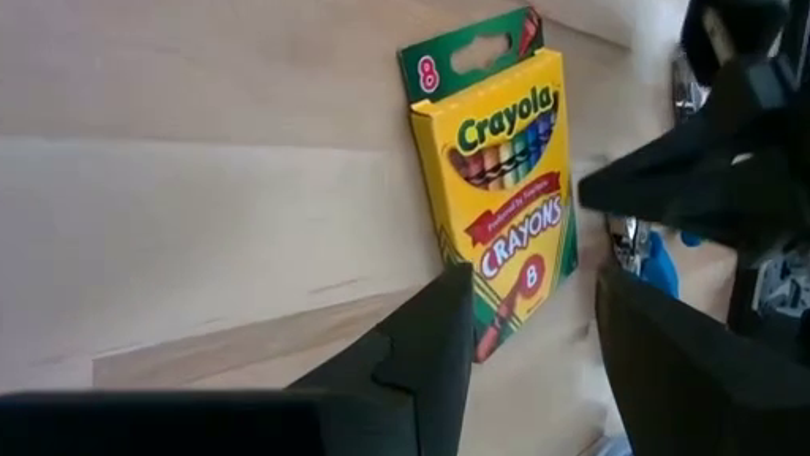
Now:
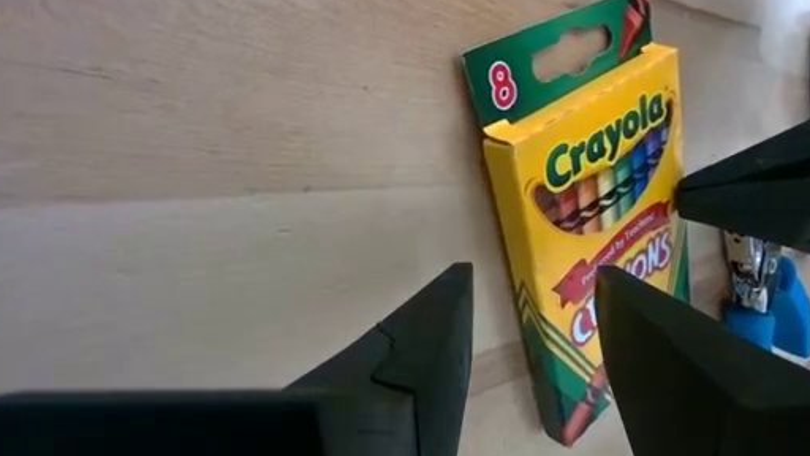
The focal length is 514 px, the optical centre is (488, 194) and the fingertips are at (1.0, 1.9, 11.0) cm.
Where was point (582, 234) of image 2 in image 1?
[488, 190]
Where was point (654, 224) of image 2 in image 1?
[547, 188]
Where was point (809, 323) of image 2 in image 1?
[674, 287]
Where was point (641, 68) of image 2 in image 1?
[534, 66]
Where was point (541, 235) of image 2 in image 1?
[455, 187]
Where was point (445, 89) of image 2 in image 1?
[386, 74]
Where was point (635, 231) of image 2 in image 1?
[531, 193]
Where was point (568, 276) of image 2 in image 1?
[477, 221]
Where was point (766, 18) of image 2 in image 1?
[635, 40]
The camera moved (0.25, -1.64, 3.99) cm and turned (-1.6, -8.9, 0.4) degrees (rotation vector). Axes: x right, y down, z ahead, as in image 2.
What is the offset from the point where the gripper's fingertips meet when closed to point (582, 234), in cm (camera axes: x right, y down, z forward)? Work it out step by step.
Match in image 1: (488, 190)
Lens distortion: small
Corrected for the turn = (488, 190) rotated by (1.6, 8.9, -0.4) degrees = (568, 175)
Shift in y = 175 - 234 = -59 px
Pixels from centre = 175 - 194 = -19 px
Depth = (focal length · move down - pixels from centre · move ahead) / shift = (514 · (-1.64) - (-19) · 3.99) / (-59) = (-842.96 - (-75.81)) / (-59) = -767.15 / (-59) = 13.0 cm
Right of the camera = (x - centre x) · depth / focal length = (582 - 488) · 13.0 / 514 = 2.4 cm
Down from the camera = (y - centre y) · depth / focal length = (234 - 194) · 13.0 / 514 = 1.0 cm
Offset = (right, down, depth) - fingertips = (2.4, 1.0, 13.0) - (1.0, 1.9, 11.0) = (1.4, -0.9, 2.0) cm
Between the fingers? no
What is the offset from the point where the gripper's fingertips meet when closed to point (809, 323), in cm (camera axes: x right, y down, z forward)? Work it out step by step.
Match in image 1: (674, 287)
Lens distortion: small
Corrected for the turn = (674, 287) rotated by (1.6, 8.9, -0.4) degrees = (770, 277)
Shift in y = 277 - 323 = -46 px
Pixels from centre = 277 - 194 = 83 px
Depth = (focal length · move down - pixels from centre · move ahead) / shift = (514 · (-1.64) - 83 · 3.99) / (-46) = (-842.96 - 331.17) / (-46) = -1174.13 / (-46) = 25.5 cm
Right of the camera = (x - centre x) · depth / focal length = (809 - 488) · 25.5 / 514 = 15.9 cm
Down from the camera = (y - centre y) · depth / focal length = (323 - 194) · 25.5 / 514 = 6.4 cm
Offset = (right, down, depth) - fingertips = (15.9, 6.4, 25.5) - (1.0, 1.9, 11.0) = (14.9, 4.5, 14.5) cm
Between the fingers? no
